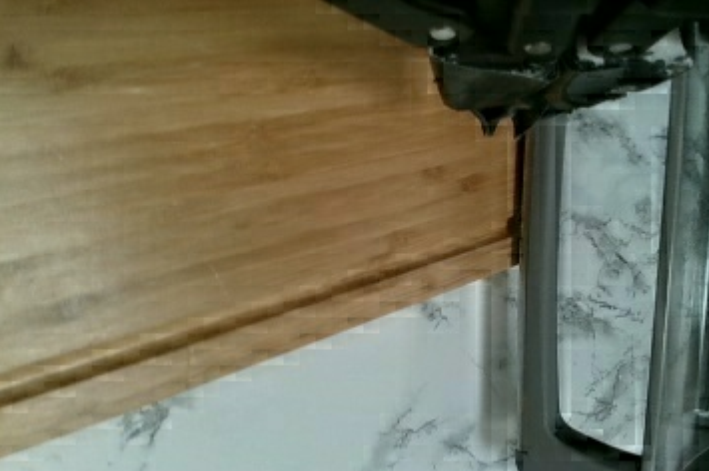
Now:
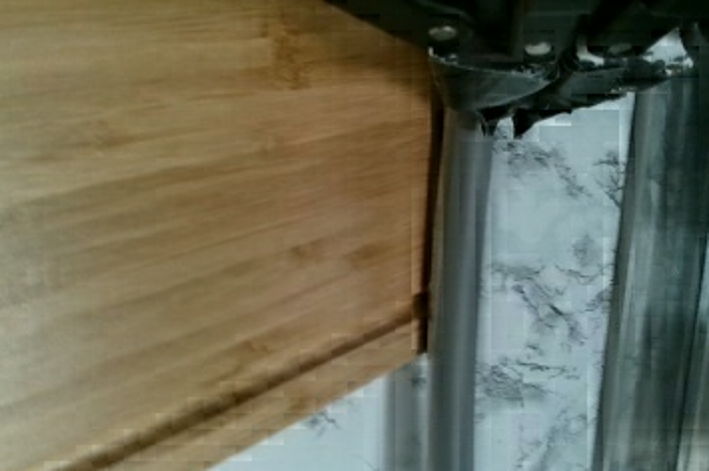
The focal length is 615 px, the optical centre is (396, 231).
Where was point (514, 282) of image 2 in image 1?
[585, 229]
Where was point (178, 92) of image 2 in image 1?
[358, 54]
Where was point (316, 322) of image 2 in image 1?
[440, 226]
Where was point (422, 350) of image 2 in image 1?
[515, 262]
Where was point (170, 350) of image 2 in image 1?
[348, 230]
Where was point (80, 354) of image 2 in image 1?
[297, 223]
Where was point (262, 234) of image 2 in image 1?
[406, 156]
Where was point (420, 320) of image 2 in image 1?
[513, 238]
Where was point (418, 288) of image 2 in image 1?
[511, 212]
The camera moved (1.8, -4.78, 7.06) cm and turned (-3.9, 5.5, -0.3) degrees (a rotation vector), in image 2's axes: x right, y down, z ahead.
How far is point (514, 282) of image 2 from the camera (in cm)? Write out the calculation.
Same point in image 1: (585, 229)
Lens distortion: small
Corrected for the turn = (585, 229) rotated by (3.9, -5.5, 0.3) degrees = (523, 188)
Disparity in y = 188 − 282 = -94 px
Pixels from centre = 188 − 231 = -43 px
Depth = (focal length × move down − pixels from centre × move ahead) / disparity = (615 × (-4.78) − (-43) × 7.06) / (-94) = (-2939.7 − (-303.58)) / (-94) = -2636.12 / (-94) = 28.0 cm
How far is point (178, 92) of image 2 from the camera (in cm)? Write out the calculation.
Same point in image 1: (358, 54)
Lens distortion: small
Corrected for the turn = (358, 54) rotated by (3.9, -5.5, 0.3) degrees = (298, 5)
Disparity in x = 298 − 178 = 120 px
Pixels from centre = 298 − 396 = -98 px
Depth = (focal length × move right − pixels from centre × move ahead) / disparity = (615 × 1.8 − (-98) × 7.06) / 120 = (1107 − (-691.88)) / 120 = 1798.88 / 120 = 15.0 cm
